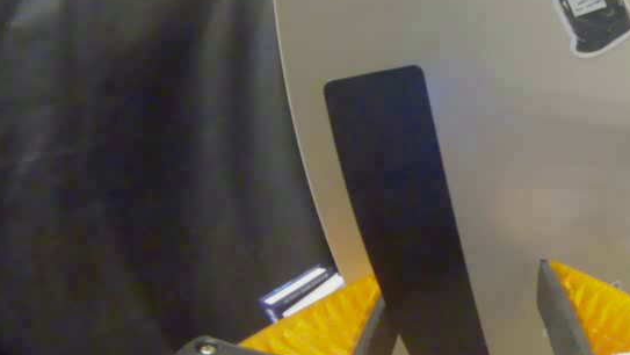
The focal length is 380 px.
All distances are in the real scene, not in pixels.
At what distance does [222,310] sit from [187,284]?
102mm

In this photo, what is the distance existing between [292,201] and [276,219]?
2.83 inches

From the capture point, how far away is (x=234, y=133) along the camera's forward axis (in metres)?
0.876

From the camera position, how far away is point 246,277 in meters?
0.836

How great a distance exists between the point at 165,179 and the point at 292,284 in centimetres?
35.4

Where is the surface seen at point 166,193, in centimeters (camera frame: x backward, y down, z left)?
(-75.4, 4.7, 31.6)

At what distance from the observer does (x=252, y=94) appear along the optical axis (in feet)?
3.041

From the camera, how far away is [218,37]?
2.852 feet

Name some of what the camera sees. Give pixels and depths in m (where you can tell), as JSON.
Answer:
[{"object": "small dark-and-white box", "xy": [301, 289], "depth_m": 0.603}, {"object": "shoe cabinet door", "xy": [552, 129]}]

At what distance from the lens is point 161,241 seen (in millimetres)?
755

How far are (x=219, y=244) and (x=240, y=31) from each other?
0.584 metres

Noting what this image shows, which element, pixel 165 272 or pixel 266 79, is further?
pixel 266 79

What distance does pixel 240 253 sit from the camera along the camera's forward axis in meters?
0.832

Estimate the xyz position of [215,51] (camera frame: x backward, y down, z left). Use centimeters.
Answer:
(-86.0, -32.2, 26.2)

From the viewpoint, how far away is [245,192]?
34.08 inches

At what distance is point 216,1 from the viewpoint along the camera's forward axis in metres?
0.866
